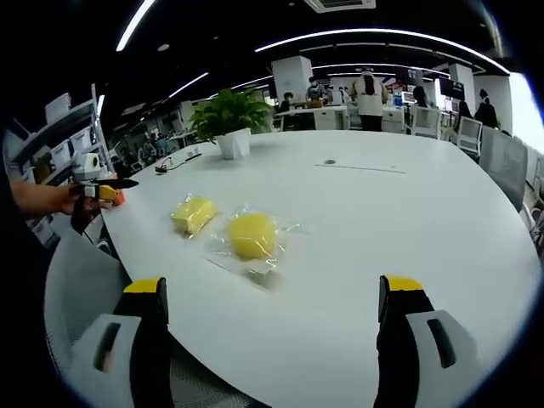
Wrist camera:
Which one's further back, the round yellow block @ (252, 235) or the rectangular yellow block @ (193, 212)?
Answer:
The rectangular yellow block
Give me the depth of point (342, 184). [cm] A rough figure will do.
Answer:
~43 centimetres
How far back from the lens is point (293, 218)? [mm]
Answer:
~346 millimetres
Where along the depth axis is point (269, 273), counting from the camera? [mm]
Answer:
~243 millimetres
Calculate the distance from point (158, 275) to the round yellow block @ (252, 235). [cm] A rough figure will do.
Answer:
~20 centimetres
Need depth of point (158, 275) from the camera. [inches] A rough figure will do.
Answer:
~10 inches
